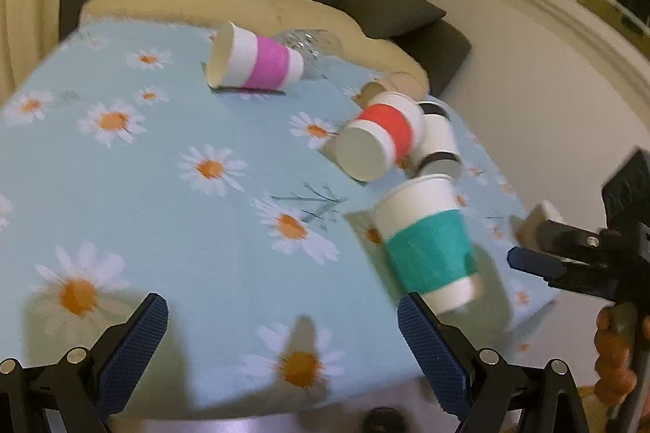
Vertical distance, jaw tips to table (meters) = 0.040
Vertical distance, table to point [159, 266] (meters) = 0.000
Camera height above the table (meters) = 0.159
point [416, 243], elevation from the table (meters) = 0.037
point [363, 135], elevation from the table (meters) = 0.045
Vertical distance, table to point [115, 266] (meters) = 0.000
